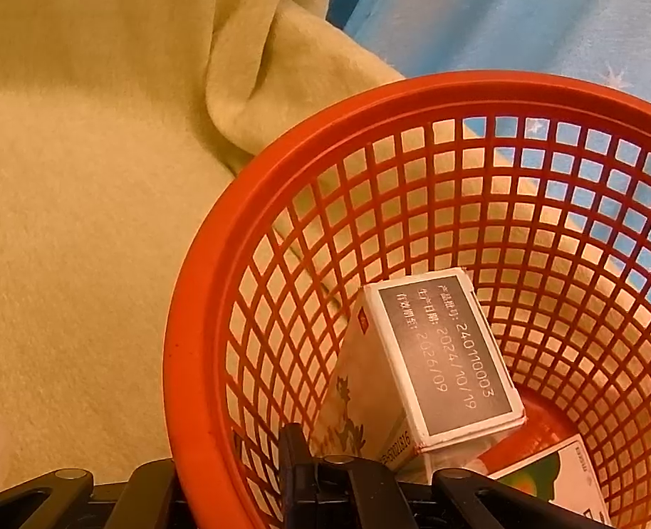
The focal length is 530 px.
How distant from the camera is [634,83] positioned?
35.1cm

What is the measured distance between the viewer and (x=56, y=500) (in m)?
0.068

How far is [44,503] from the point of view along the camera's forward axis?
6.8cm

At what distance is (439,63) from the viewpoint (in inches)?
20.06

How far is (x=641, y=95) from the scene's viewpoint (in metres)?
0.352

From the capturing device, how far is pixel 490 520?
70 millimetres

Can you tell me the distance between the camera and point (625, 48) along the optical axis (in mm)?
347

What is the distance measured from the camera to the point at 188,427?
0.083m

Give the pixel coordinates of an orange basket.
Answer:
(188, 314)
